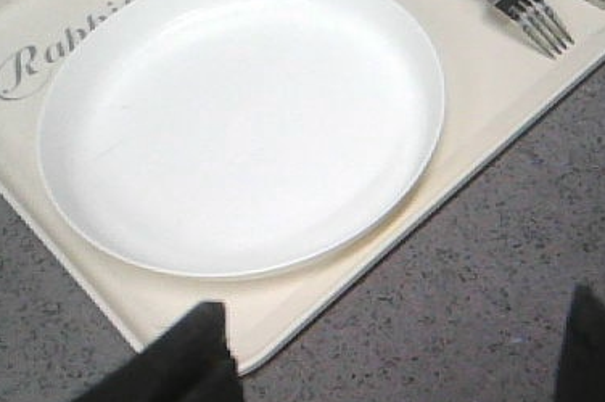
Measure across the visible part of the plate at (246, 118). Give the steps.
Real span ≈ 18.1 cm
Edges: (43, 181), (438, 62)
Apparent span = √((438 − 43)² + (181 − 62)²) = 413 px
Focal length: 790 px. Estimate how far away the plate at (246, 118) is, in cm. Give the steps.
Distance = focal length × real span ÷ apparent span = 790 × 18.1 ÷ 413 = 34.6 cm
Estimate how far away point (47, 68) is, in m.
0.402
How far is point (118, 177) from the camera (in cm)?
35.9
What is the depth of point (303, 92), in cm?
38.2
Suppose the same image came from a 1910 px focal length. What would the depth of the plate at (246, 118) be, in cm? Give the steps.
Distance = focal length × real span ÷ apparent span = 1910 × 18.1 ÷ 413 = 83.7 cm
